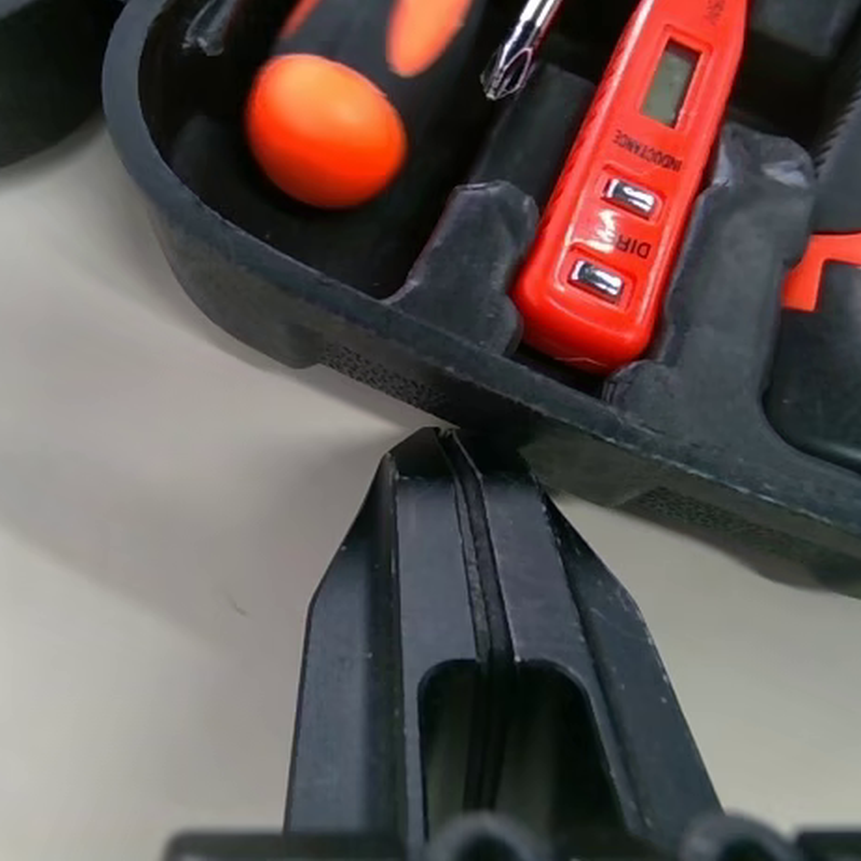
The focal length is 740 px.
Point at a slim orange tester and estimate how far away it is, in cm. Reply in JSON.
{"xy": [591, 287], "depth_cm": 9.4}
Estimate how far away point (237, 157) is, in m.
0.102
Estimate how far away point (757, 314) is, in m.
0.093
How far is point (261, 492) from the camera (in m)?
0.099
